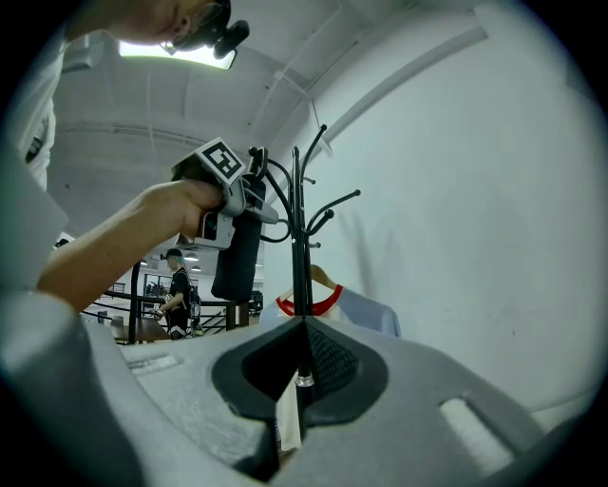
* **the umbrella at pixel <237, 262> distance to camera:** 21.5 centimetres
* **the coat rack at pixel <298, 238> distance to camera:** 39.4 centimetres
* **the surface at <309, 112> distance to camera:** 125.5 centimetres
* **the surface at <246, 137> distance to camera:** 203.8 centimetres
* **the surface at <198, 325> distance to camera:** 129.1 centimetres
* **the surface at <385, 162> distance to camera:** 54.7 centimetres
